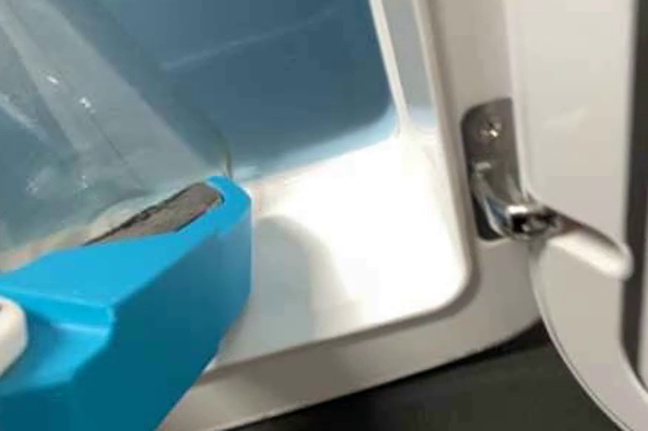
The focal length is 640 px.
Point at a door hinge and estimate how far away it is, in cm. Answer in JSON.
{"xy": [512, 213], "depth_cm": 12.6}
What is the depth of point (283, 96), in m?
0.20
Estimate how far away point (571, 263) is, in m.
0.13
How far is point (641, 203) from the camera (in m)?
0.10
